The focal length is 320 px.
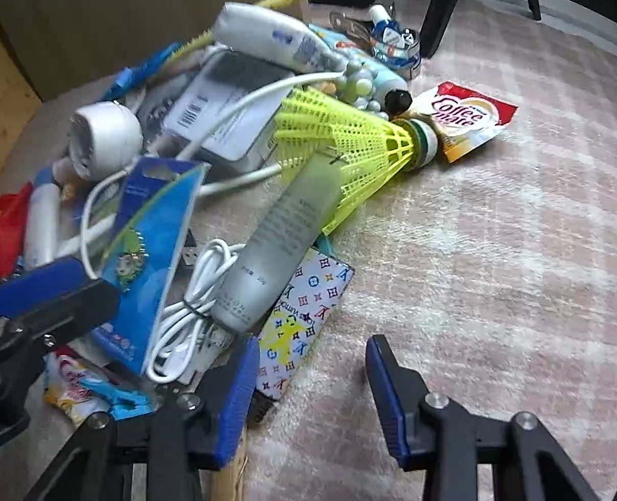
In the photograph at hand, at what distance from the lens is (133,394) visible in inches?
5.45

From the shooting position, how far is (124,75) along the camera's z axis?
257 mm

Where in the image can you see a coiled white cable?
(187, 312)

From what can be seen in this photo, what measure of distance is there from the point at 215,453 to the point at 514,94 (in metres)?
0.252

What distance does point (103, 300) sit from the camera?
10.9 centimetres

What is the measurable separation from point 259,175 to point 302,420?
0.427 ft

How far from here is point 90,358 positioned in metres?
0.152

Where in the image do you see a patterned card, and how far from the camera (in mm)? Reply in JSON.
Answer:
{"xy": [305, 308], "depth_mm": 127}

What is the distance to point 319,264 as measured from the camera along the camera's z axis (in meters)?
0.130

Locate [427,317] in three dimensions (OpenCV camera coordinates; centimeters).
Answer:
(5.3, 3.0, 13.1)

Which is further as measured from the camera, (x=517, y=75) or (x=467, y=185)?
(x=517, y=75)

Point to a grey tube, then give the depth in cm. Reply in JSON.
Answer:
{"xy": [280, 246], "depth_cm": 13.5}

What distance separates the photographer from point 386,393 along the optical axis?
84mm

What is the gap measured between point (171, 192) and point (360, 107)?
0.342 ft

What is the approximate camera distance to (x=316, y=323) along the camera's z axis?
125mm

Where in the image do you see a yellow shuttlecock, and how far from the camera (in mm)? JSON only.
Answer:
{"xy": [346, 144], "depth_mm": 127}

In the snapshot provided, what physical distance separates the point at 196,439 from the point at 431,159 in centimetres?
16.4

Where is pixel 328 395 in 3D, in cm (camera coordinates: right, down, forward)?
(0.9, 6.4, 12.9)

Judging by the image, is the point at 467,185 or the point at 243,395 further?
the point at 467,185

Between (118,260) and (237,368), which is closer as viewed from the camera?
(237,368)

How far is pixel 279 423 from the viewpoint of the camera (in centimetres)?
12.8
